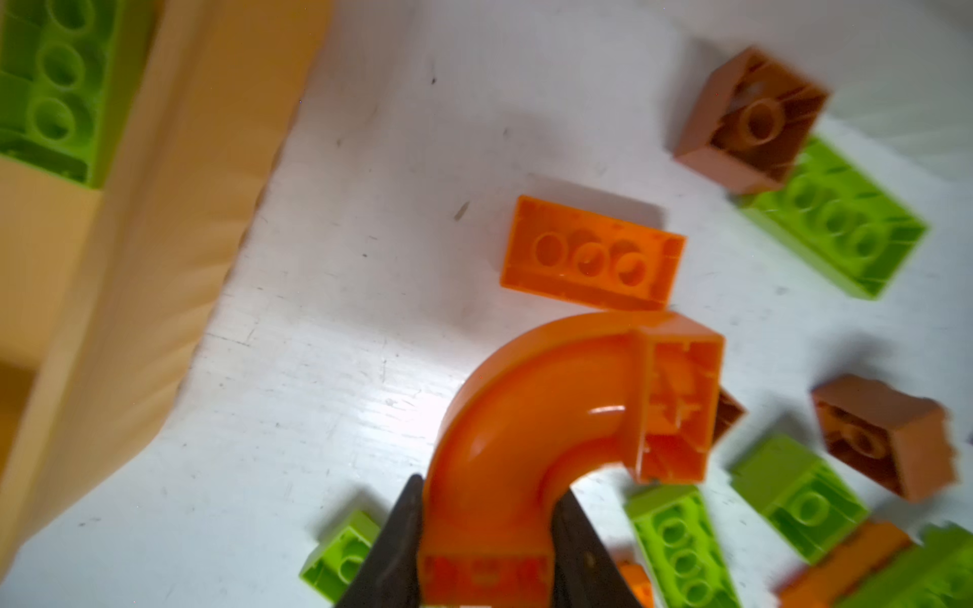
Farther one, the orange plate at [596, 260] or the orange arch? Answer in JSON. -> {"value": "orange plate"}
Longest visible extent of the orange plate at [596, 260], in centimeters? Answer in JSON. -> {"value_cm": 6.4}
